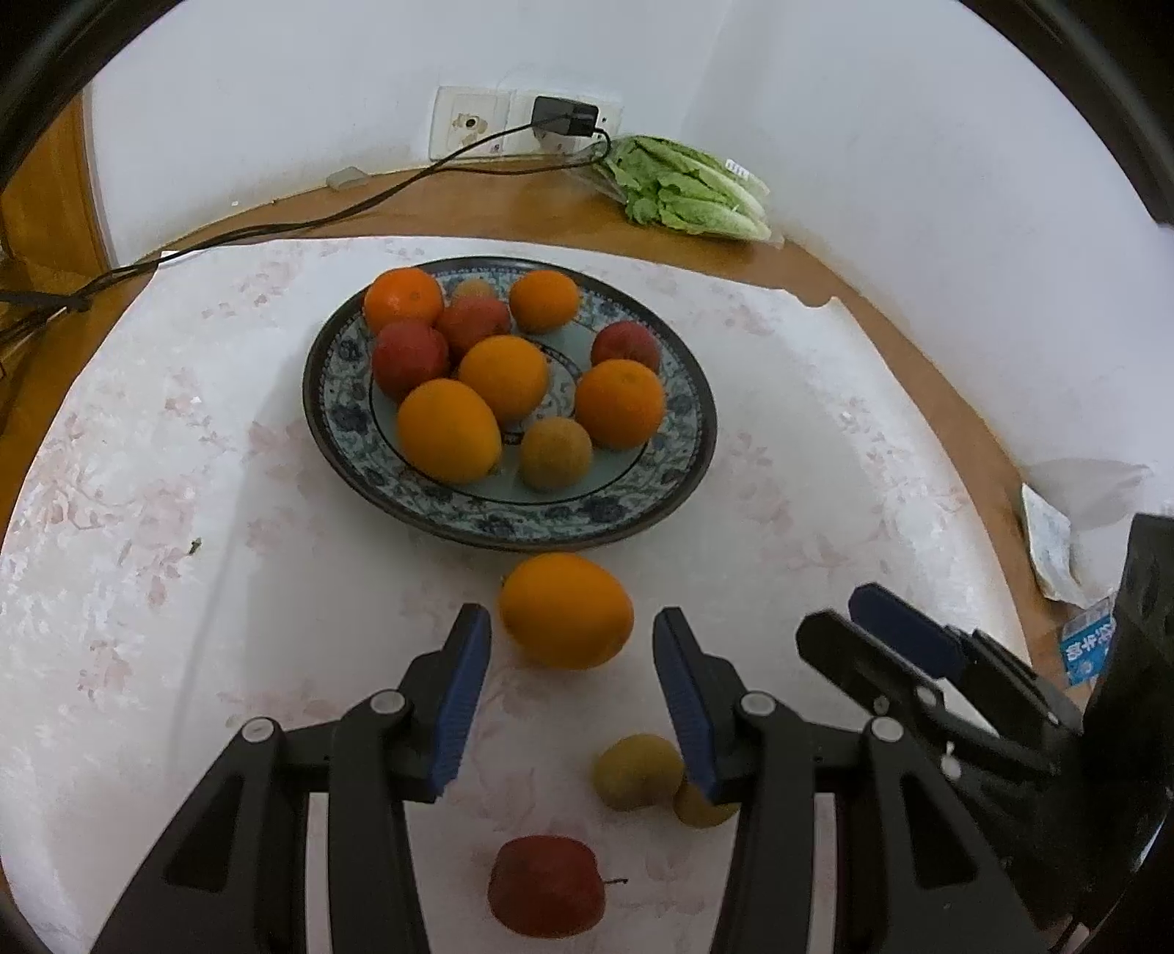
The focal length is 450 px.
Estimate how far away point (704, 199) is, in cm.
35.9
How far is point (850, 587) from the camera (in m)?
0.183
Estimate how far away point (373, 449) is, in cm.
15.1
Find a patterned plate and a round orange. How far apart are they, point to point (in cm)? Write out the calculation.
Patterned plate: pixel (629, 492), depth ~ 16.8 cm
Round orange: pixel (617, 395), depth ~ 16.4 cm
Gap across the image ~ 3.6 cm
Depth gap = 16.8 - 16.4 = 0.4 cm
Distance = sqrt(gap across the image**2 + depth gap**2) = sqrt(3.6**2 + 0.4**2) = 3.6 cm
